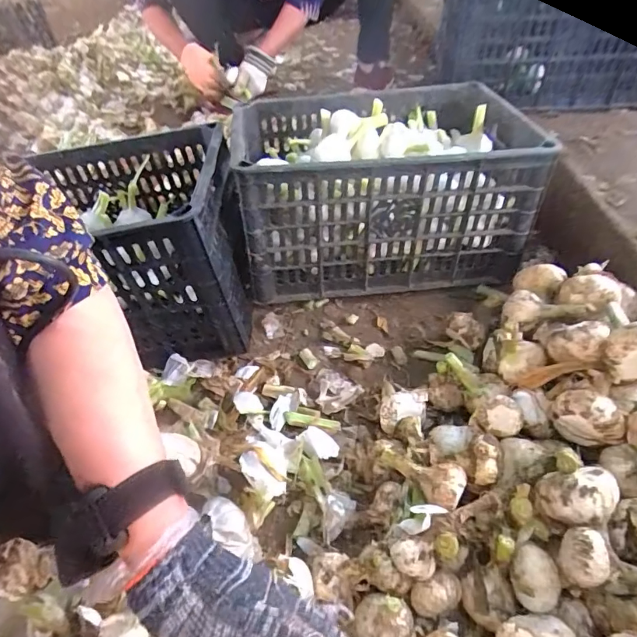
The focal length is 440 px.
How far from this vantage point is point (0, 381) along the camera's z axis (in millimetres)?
221

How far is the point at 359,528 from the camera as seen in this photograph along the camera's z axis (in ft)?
1.464

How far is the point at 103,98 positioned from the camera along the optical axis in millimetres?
1544

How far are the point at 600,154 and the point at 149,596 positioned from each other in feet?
2.948

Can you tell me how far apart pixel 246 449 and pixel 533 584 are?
297 millimetres

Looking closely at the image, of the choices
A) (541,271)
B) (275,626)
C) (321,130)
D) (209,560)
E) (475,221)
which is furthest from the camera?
(321,130)

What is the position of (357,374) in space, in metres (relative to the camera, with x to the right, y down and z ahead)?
(0.054, 0.077, 0.606)

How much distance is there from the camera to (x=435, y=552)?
0.373m

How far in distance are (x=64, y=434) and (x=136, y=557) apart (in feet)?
0.287

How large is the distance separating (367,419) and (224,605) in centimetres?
34.4

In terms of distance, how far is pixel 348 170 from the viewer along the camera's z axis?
574 mm

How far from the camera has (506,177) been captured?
0.608 m

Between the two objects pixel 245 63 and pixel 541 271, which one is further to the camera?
pixel 245 63

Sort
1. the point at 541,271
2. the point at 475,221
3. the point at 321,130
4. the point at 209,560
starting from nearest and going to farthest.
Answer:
the point at 209,560 < the point at 541,271 < the point at 475,221 < the point at 321,130

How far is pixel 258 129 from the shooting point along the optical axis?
2.575 feet

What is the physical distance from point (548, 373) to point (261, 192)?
409 millimetres

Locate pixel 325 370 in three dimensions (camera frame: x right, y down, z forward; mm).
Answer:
(9, 73, 612)

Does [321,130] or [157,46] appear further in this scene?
[157,46]

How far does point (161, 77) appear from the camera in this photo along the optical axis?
1.701m

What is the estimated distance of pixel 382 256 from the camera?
684 mm

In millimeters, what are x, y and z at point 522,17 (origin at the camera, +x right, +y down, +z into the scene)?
(383, -564, 820)

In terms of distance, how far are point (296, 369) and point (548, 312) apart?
32.8cm

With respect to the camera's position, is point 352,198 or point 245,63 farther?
point 245,63
